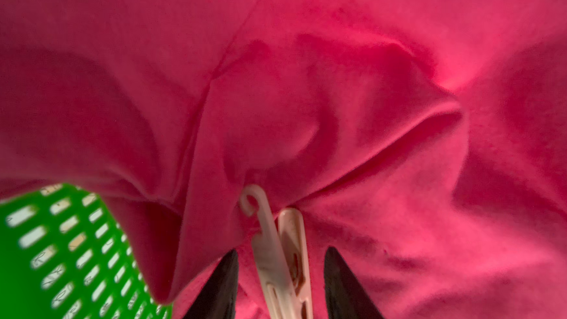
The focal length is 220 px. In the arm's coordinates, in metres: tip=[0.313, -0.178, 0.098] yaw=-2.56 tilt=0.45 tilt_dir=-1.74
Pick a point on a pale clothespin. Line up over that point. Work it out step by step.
Pale clothespin: at (283, 277)
Spot straight below the gripper: (278, 257)
Offset right in the picture ≈ 0.000 m
Offset up in the picture ≈ -0.002 m
Picture right, in the arm's axes = (cos(yaw), sin(yaw)) = (cos(-2.56), sin(-2.56)) = (-0.836, -0.549)
Picture up, in the arm's axes = (-sin(yaw), cos(yaw)) = (0.549, -0.836)
Move = offset right * picture right + offset up * picture up = 0.000 * (-0.836, -0.549) + (-0.002) * (0.549, -0.836) = (-0.001, 0.002) m
Goal = tip + move = (0.313, -0.178) + (-0.001, 0.002) = (0.312, -0.176) m
Length of the move = sqrt((-0.001)^2 + 0.002^2) = 0.002 m
Lined up before the move (within 0.02 m)? 0.002 < 0.02, so yes
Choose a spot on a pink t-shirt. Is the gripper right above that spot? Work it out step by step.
Pink t-shirt: at (334, 74)
Spot straight below the gripper: (278, 257)
Offset right in the picture ≈ 0.019 m
Offset up in the picture ≈ 0.073 m
Picture right, in the arm's axes = (cos(yaw), sin(yaw)) = (cos(-2.56), sin(-2.56)) = (-0.836, -0.549)
Picture up, in the arm's axes = (-sin(yaw), cos(yaw)) = (0.549, -0.836)
Move = offset right * picture right + offset up * picture up = 0.019 * (-0.836, -0.549) + 0.073 * (0.549, -0.836) = (0.024, -0.071) m
Goal = tip + move = (0.313, -0.178) + (0.024, -0.071) = (0.337, -0.249) m
Length of the move = sqrt(0.024^2 + (-0.071)^2) = 0.075 m
Lined up (within 0.02 m)? 0.075 >= 0.02, so no
